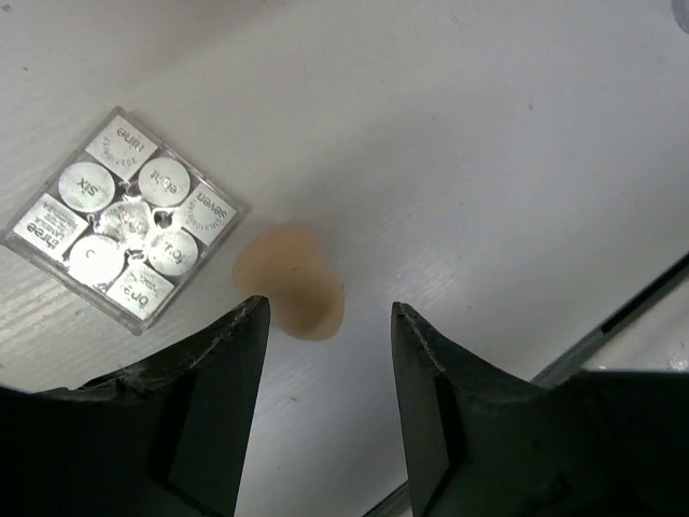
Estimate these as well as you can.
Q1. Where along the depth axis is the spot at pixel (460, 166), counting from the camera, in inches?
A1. About 8.8 in

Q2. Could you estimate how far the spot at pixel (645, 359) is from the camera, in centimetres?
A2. About 26.3 cm

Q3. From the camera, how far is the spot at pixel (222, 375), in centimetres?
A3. About 9.8 cm

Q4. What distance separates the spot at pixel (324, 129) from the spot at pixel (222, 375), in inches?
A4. About 5.4 in

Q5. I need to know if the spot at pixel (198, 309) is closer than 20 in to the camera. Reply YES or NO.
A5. YES

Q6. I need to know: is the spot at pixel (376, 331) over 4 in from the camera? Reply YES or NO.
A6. YES

